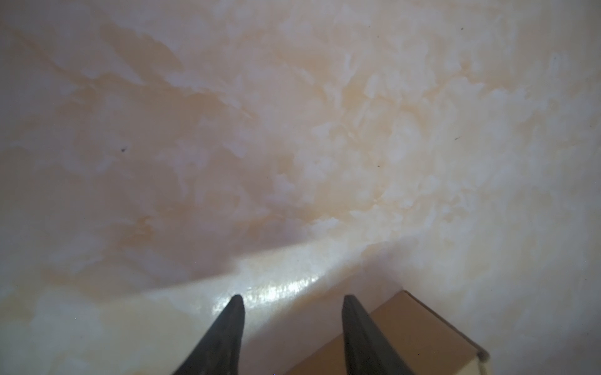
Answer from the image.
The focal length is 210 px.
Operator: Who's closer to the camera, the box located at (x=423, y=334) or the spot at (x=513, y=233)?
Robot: The box located at (x=423, y=334)
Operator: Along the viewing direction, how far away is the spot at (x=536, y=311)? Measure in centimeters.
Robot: Approximately 20 cm
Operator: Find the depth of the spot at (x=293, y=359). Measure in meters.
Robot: Approximately 0.13 m
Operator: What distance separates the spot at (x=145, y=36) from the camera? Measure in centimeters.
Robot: Approximately 9 cm
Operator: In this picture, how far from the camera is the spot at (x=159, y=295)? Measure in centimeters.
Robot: Approximately 10 cm
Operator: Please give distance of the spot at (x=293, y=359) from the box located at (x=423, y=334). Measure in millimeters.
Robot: Approximately 77 mm
